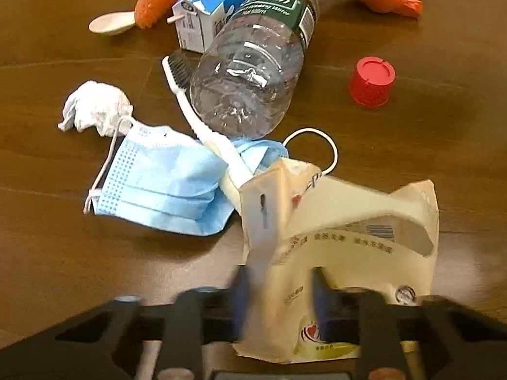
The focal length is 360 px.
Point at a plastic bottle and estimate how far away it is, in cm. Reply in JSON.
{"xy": [246, 76], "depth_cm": 21.2}
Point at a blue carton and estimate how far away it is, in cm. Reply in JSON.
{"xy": [209, 4], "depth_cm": 26.8}
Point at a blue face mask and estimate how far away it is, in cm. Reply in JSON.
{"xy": [163, 177], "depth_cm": 19.4}
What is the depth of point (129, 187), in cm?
19.0
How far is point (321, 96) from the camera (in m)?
0.286
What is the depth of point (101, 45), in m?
0.313
